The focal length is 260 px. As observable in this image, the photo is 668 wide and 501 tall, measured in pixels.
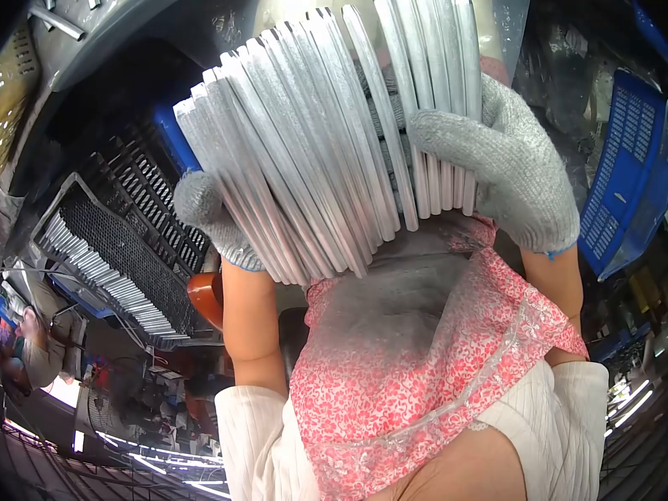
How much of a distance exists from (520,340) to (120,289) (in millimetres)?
831

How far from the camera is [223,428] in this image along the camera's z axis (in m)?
0.188

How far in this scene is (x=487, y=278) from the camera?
0.180 metres

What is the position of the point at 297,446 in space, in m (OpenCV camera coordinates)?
(-0.027, 0.141, 0.145)

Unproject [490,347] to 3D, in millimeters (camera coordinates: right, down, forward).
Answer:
(102, 62, 136)

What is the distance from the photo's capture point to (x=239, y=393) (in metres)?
0.215

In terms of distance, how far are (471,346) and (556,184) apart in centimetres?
11.2

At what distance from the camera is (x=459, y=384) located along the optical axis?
0.130 m

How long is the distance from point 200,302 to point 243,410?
0.606 ft

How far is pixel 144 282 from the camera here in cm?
55.6

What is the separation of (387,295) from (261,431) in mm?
178

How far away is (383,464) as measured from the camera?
11.3 centimetres

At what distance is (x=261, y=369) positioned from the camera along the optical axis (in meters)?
0.280

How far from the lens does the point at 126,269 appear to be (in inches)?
19.59

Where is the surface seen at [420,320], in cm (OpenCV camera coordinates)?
(6.4, 5.2, 17.8)

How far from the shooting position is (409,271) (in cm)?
24.7
